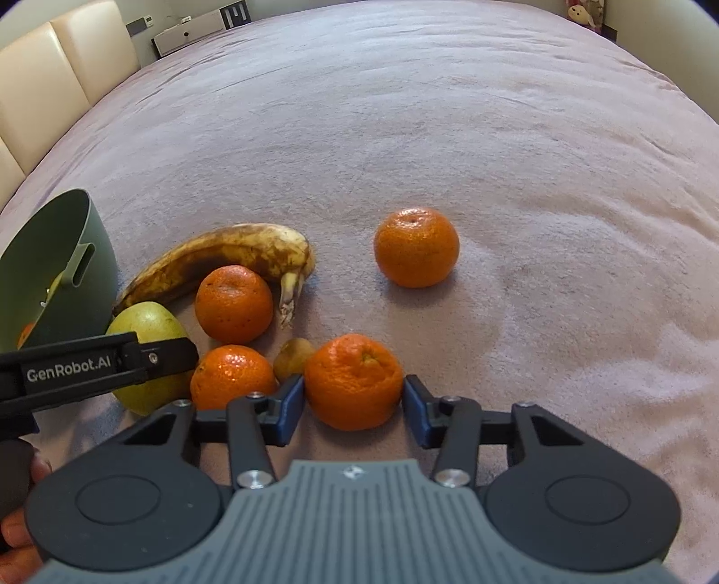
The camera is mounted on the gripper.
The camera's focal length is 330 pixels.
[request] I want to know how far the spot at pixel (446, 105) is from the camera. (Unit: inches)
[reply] Estimated at 12.3 inches.
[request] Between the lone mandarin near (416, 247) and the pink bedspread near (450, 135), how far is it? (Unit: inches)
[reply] That's roughly 6.8 inches.
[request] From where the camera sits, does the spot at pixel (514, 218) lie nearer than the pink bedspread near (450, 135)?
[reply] yep
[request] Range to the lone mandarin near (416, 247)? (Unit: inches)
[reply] Maybe 6.8 inches.
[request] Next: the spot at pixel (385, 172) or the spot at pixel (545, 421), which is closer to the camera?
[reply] The spot at pixel (545, 421) is the nearer one.
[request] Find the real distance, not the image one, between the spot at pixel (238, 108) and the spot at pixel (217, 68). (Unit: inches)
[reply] I'd say 14.8 inches.
